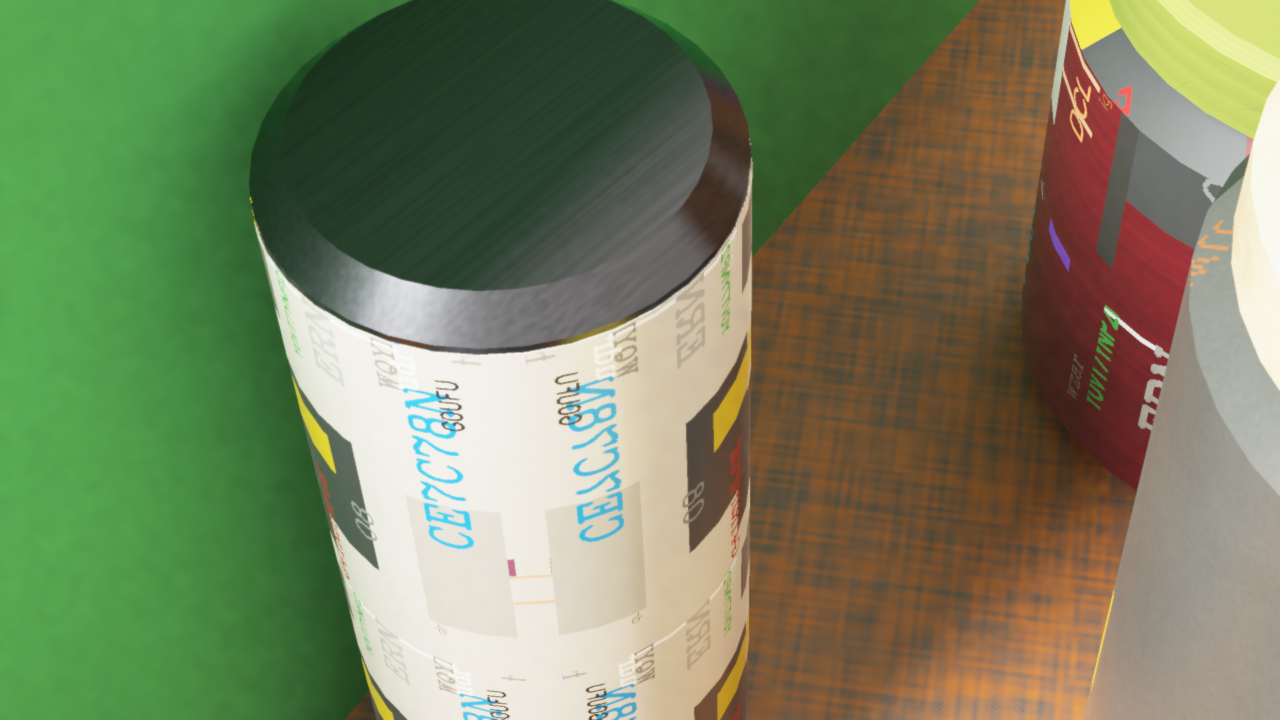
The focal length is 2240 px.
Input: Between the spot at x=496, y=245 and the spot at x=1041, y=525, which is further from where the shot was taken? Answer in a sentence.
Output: As for the spot at x=1041, y=525 and the spot at x=496, y=245, the farther away is the spot at x=1041, y=525.
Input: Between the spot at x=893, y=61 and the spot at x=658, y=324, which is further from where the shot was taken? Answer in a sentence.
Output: As for the spot at x=658, y=324 and the spot at x=893, y=61, the farther away is the spot at x=893, y=61.
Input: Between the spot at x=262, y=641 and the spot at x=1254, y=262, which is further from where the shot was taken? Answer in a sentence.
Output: As for the spot at x=1254, y=262 and the spot at x=262, y=641, the farther away is the spot at x=262, y=641.
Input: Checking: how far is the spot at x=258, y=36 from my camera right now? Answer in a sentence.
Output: From where the picture was taken, the spot at x=258, y=36 is about 24.8 centimetres away.
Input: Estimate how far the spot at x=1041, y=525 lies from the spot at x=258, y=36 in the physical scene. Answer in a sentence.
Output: Measured in 3D, the distance from the spot at x=258, y=36 to the spot at x=1041, y=525 is 16.8 centimetres.
